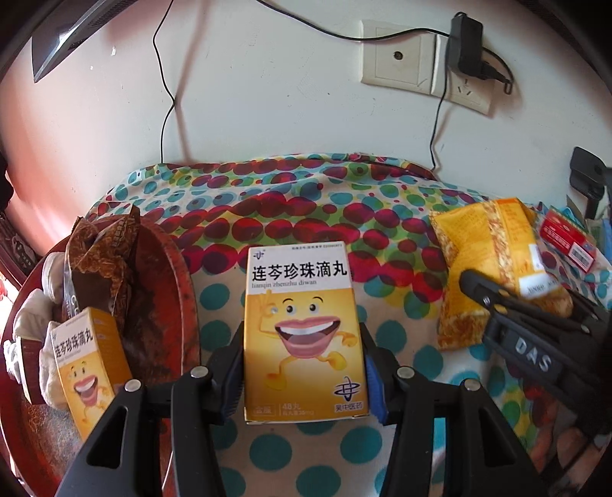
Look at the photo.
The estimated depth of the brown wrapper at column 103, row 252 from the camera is 13.3 centimetres.
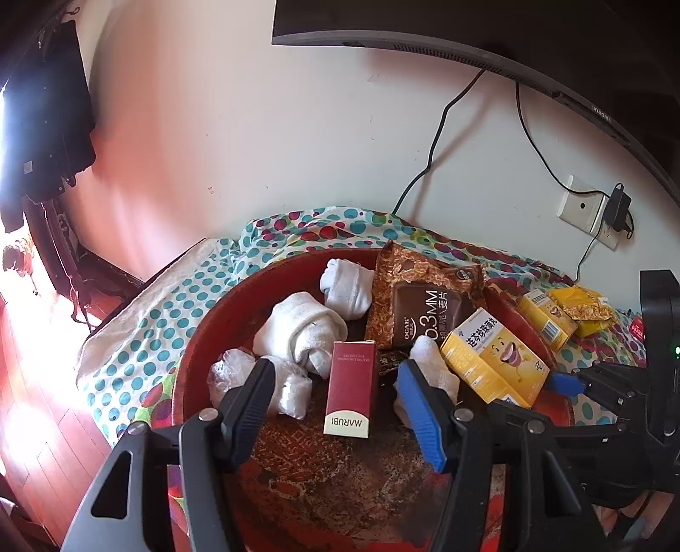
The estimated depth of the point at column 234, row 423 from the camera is 6.9 centimetres.
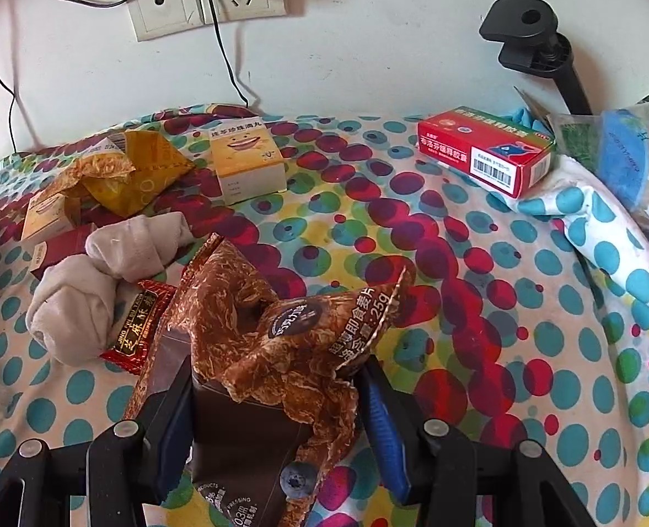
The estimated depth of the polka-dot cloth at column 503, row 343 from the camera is 17.7 centimetres.
